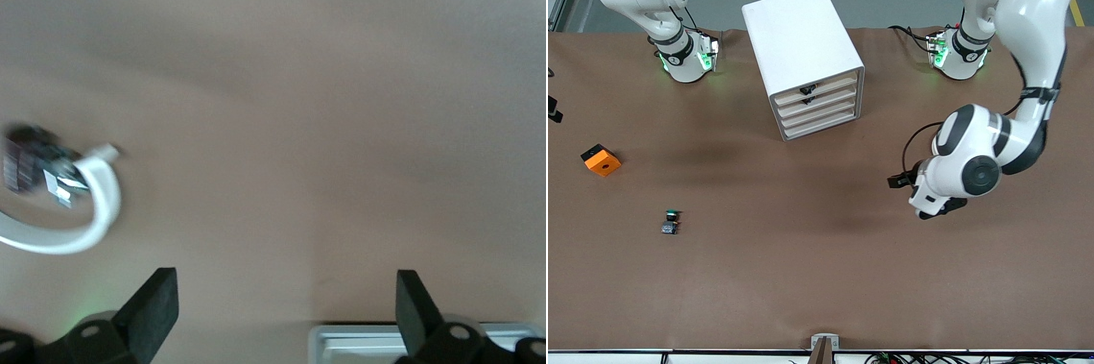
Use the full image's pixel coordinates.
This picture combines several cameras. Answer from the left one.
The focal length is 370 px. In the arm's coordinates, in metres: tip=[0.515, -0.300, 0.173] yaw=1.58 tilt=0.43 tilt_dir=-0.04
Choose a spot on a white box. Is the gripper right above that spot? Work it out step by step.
White box: pixel (385, 348)
Where the gripper would land: (301, 115)
Error right in the image: about 0.096 m
Error up in the image: about -0.306 m
Image right, in the arm's axes = (cos(yaw), sin(yaw)) = (cos(1.58), sin(1.58)) = (-0.009, 1.000)
Image up, in the arm's axes = (-sin(yaw), cos(yaw)) = (-1.000, -0.009)
Move = error right * image right + error up * image up = 0.096 * (-0.009, 1.000) + (-0.306) * (-1.000, -0.009) = (0.305, 0.099) m
Goal = tip + move = (0.515, -0.300) + (0.305, 0.099) = (0.820, -0.201) m
Distance to move = sqrt(0.305^2 + 0.099^2) = 0.321 m
Lined up (within 0.02 m)? 0.321 >= 0.02, so no
